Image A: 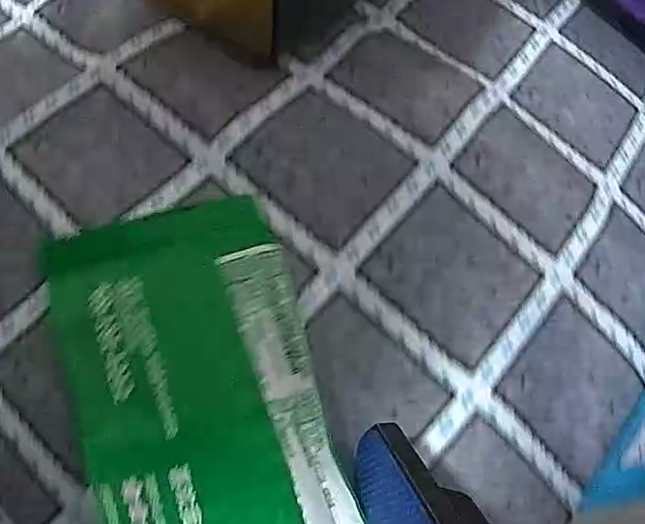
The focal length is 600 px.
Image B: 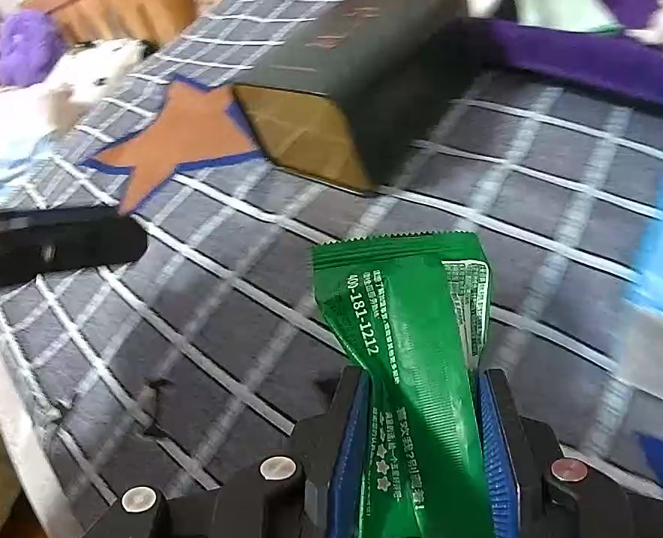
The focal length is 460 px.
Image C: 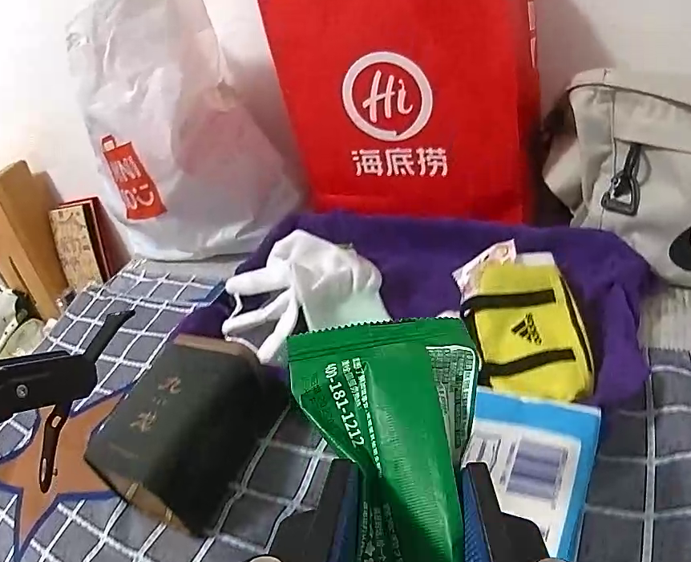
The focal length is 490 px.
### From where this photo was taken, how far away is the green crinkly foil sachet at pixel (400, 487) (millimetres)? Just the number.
109

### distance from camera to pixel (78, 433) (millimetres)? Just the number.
379

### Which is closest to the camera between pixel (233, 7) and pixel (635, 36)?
pixel (635, 36)

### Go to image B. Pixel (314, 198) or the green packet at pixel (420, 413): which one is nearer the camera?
green packet at pixel (420, 413)

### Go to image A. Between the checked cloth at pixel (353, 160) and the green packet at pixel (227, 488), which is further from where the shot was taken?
checked cloth

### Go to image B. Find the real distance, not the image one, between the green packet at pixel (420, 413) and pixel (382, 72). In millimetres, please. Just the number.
149

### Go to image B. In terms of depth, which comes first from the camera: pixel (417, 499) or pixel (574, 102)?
pixel (417, 499)

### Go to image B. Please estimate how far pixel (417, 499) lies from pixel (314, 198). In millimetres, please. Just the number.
168

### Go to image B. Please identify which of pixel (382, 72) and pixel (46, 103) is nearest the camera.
pixel (382, 72)

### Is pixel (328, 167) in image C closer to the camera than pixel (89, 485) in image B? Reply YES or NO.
NO

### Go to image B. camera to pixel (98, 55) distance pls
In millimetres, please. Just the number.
1178

